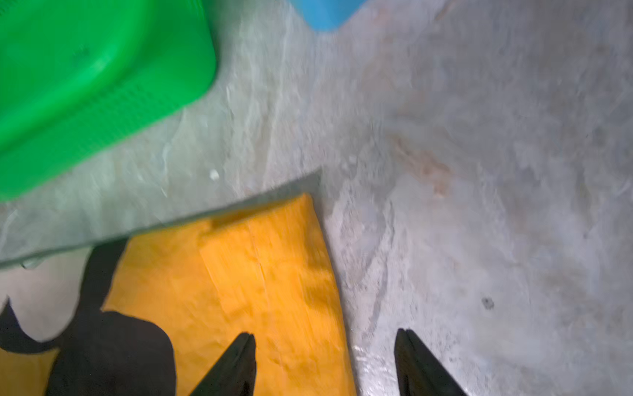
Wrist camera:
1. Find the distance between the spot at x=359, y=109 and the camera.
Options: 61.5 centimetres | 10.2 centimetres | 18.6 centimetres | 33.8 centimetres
18.6 centimetres
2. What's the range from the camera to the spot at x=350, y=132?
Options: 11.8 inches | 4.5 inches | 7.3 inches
7.3 inches
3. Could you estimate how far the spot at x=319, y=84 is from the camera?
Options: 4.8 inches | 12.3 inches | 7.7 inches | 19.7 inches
7.7 inches
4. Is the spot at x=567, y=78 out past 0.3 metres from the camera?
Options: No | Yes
No
